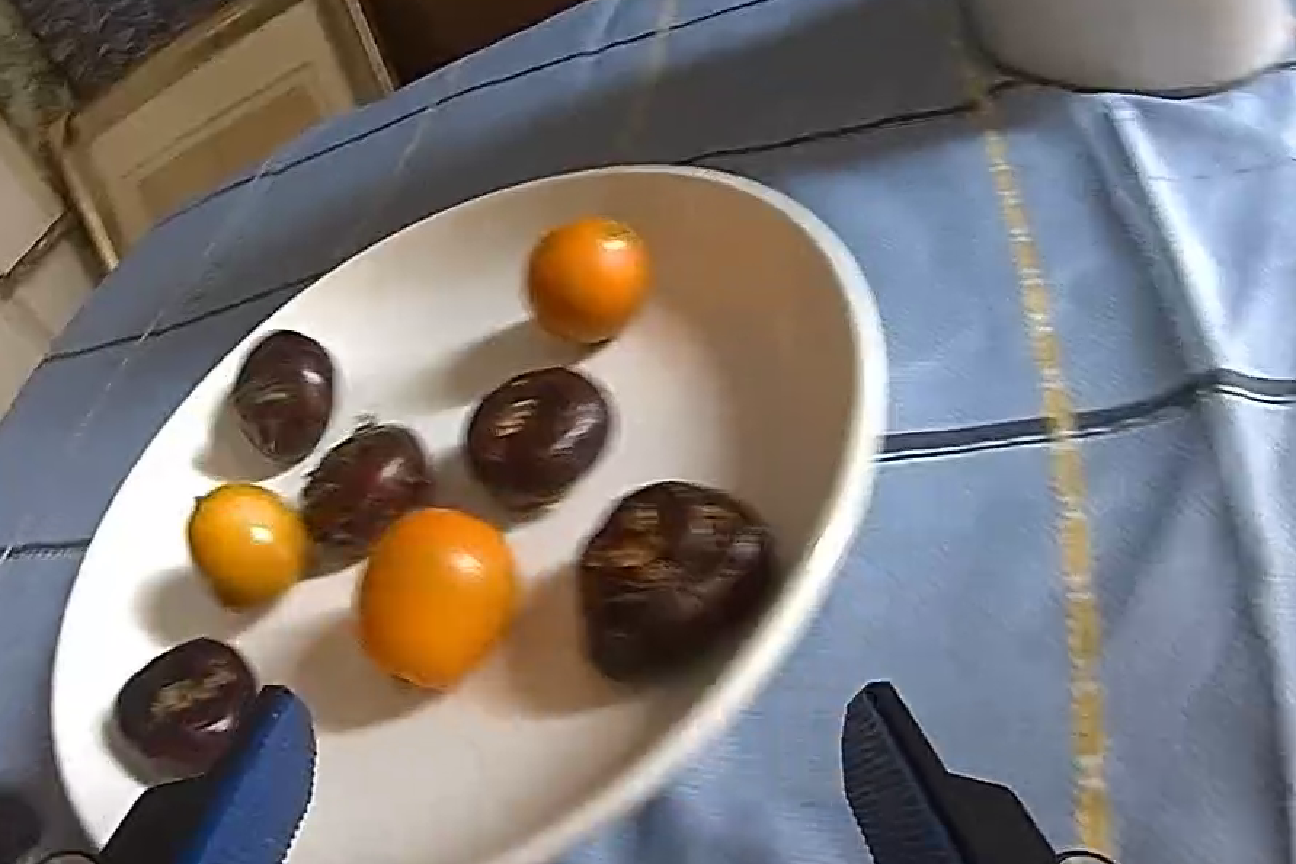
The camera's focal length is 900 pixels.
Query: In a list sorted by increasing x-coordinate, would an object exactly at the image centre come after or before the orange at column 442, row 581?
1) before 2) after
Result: 2
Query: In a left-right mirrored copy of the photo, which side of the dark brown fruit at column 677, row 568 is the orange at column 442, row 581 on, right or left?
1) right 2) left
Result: 1
